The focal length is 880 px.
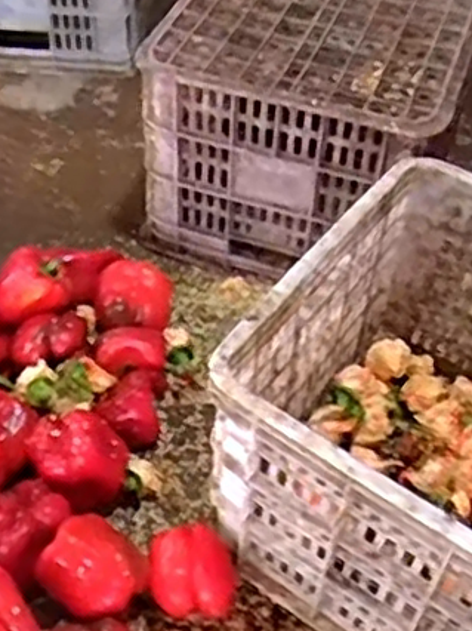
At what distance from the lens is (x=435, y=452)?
2.903ft

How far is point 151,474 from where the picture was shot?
0.883 meters

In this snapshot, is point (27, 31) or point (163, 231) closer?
point (163, 231)

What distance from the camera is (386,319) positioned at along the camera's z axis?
3.244ft

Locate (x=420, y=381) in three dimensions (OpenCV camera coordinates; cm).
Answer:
(19.7, 7.0, 94.1)

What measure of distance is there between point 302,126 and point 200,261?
262 mm

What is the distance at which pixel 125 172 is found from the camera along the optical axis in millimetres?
1227

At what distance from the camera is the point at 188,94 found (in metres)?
0.948

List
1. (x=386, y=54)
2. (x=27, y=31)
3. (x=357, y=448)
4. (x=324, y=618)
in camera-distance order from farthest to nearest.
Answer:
1. (x=27, y=31)
2. (x=386, y=54)
3. (x=357, y=448)
4. (x=324, y=618)

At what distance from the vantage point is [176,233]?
3.641 feet

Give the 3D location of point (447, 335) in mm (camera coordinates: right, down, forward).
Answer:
(230, 21, 958)

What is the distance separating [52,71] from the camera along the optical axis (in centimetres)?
136.8

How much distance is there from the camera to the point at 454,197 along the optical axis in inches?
32.66

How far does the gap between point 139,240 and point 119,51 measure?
15.41 inches

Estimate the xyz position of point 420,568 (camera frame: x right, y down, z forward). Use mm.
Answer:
(135, 185, 651)

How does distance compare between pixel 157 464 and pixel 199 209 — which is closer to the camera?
pixel 157 464

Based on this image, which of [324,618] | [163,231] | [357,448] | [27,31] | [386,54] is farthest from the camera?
[27,31]

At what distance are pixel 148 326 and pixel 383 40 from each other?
0.424 m

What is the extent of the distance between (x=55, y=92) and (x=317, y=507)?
0.905 m

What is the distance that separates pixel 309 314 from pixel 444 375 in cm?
26.3

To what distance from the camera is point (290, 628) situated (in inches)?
31.54

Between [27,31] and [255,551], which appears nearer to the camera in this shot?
[255,551]

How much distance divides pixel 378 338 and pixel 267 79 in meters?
0.309
